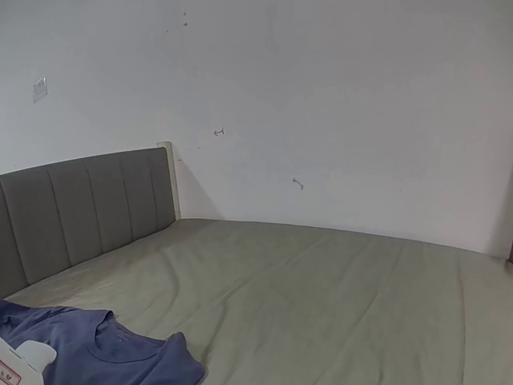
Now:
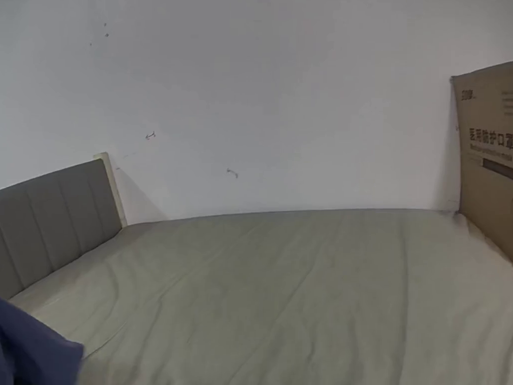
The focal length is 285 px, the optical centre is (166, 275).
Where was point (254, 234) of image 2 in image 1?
[316, 249]
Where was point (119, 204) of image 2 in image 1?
[176, 196]
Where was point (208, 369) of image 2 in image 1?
[280, 383]
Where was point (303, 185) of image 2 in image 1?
[366, 208]
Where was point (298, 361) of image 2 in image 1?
out of view
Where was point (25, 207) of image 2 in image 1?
[85, 183]
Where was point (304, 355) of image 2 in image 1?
[373, 382]
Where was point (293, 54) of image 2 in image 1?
[374, 75]
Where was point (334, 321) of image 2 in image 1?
[399, 352]
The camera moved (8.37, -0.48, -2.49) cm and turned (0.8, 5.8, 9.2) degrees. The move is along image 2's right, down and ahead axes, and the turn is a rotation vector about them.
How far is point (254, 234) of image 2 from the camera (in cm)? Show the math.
Same point in image 1: (316, 249)
Lens distortion: too large to triangulate
Depth by eye ≈ 85.9 cm
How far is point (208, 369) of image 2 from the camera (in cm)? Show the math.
Same point in image 1: (280, 383)
Lens distortion: too large to triangulate
Depth by eye ≈ 40.1 cm
